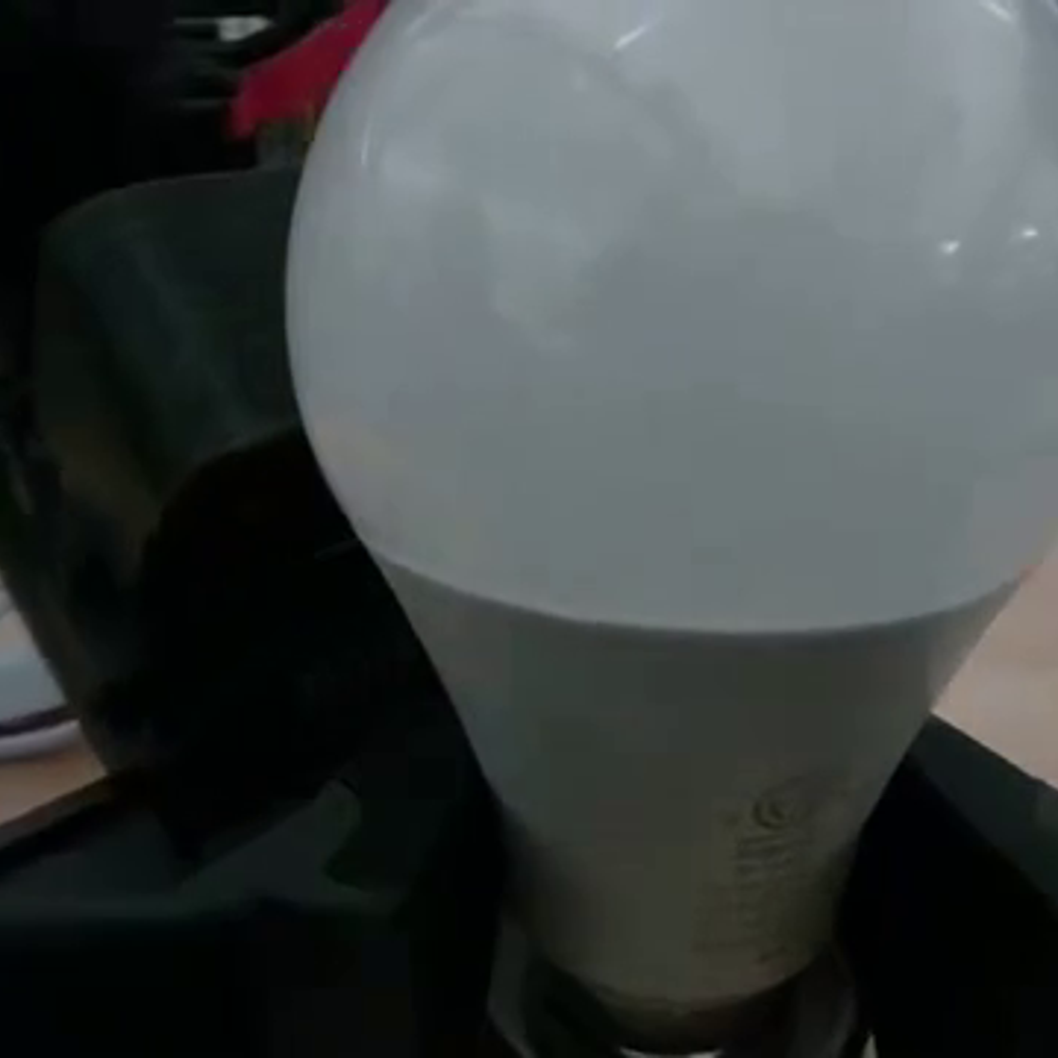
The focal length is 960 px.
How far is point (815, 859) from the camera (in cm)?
7.4
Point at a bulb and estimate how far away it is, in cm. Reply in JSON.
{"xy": [715, 248], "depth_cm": 4.8}
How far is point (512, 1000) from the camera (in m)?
0.092
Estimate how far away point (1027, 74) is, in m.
0.051
